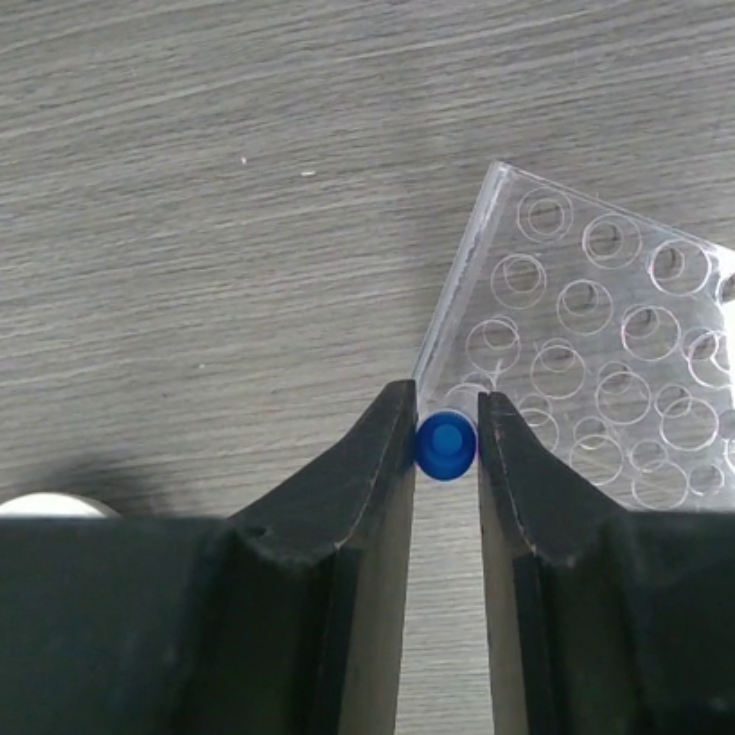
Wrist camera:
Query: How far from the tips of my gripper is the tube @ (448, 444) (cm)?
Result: 1.6
